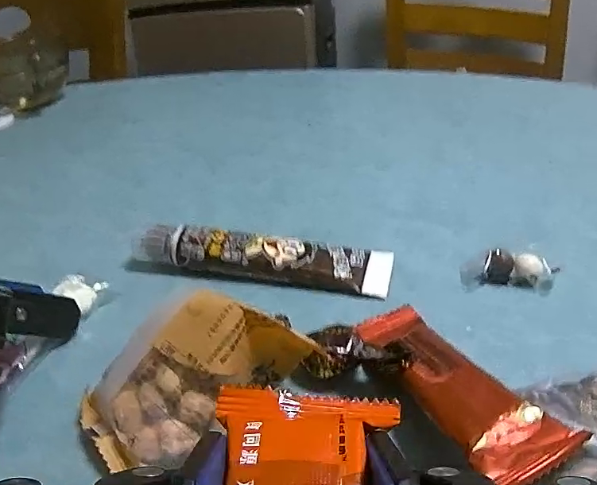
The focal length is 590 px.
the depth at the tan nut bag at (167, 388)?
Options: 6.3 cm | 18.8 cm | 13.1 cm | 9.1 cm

18.8 cm

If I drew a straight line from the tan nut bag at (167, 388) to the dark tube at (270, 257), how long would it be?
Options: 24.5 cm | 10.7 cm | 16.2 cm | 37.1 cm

10.7 cm

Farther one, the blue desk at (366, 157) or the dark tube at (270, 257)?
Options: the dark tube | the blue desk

the blue desk

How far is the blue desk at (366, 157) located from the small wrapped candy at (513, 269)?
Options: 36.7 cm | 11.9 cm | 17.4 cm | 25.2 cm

17.4 cm

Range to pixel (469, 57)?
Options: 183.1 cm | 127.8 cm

127.8 cm

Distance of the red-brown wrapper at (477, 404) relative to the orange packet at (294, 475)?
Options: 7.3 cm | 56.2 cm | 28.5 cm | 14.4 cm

7.3 cm

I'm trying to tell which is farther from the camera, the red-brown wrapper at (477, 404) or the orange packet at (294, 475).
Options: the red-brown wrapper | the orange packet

the red-brown wrapper

